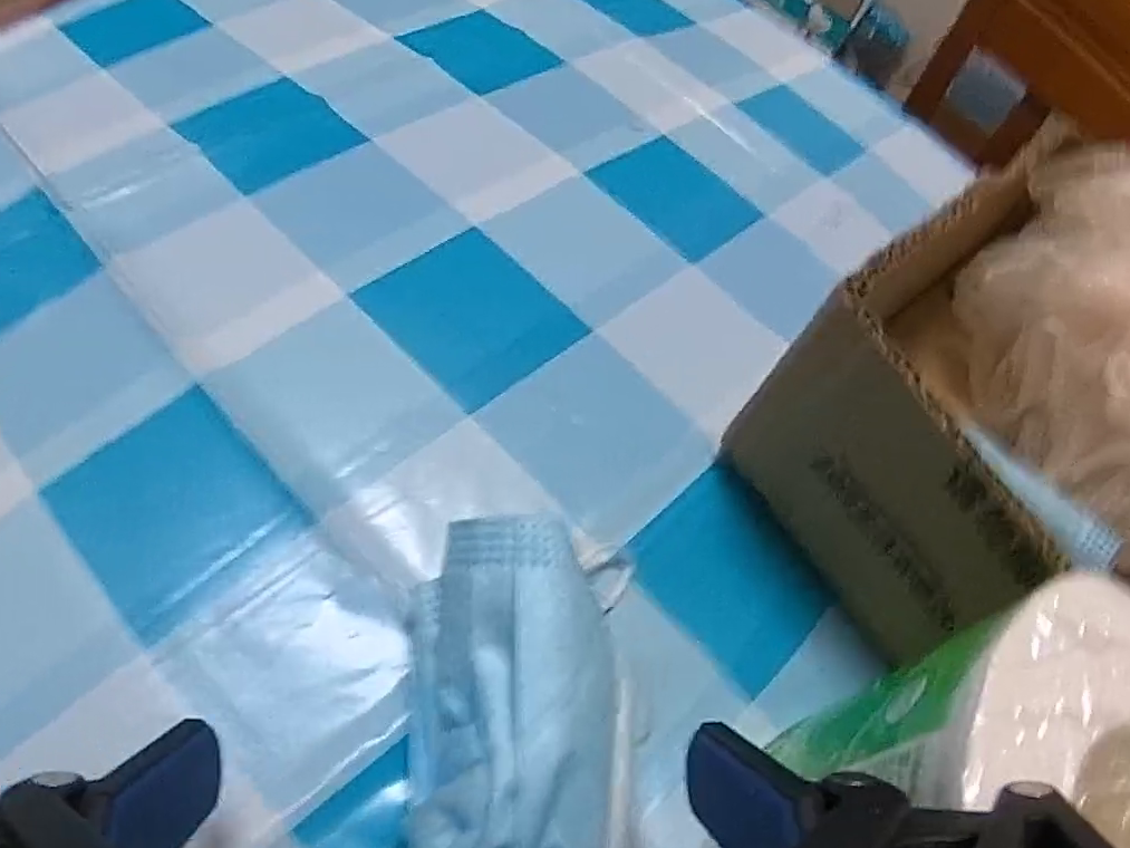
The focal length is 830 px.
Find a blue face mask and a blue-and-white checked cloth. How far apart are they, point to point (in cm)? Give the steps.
Blue face mask: pixel (518, 720), depth: about 16.5 cm
Blue-and-white checked cloth: pixel (462, 205), depth: about 27.6 cm
Difference across the image: about 15.3 cm
Depth difference = 27.6 - 16.5 = 11.1 cm
Distance = sqrt(difference across the image^2 + depth difference^2) = sqrt(15.3^2 + 11.1^2) = 18.9 cm
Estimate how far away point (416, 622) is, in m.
0.207
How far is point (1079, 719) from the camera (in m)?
0.112
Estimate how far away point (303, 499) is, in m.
0.219
